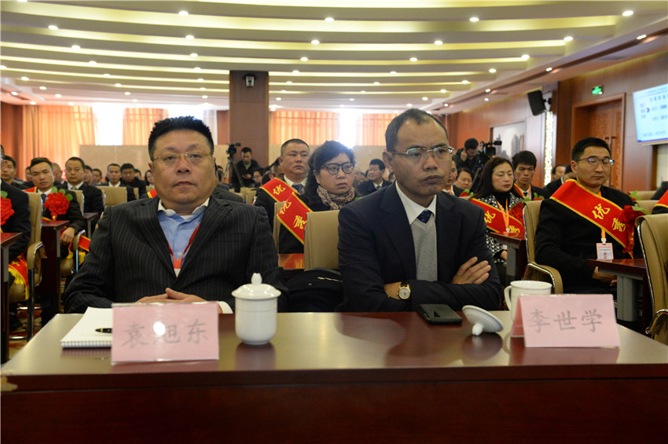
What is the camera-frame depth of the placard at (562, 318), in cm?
168.0
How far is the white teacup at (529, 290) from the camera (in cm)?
164.0
